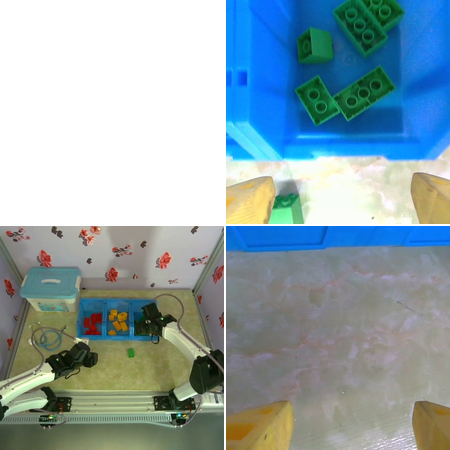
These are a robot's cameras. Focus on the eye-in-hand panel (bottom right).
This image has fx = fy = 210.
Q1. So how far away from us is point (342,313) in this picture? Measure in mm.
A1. About 213 millimeters

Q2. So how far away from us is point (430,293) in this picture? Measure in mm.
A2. About 237 millimeters

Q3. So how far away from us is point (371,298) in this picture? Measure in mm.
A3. About 222 millimeters

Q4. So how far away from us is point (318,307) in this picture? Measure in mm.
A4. About 210 millimeters

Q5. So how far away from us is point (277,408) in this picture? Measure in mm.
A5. About 83 millimeters

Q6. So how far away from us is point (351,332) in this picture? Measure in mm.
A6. About 211 millimeters

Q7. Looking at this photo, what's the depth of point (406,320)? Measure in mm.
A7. About 224 millimeters

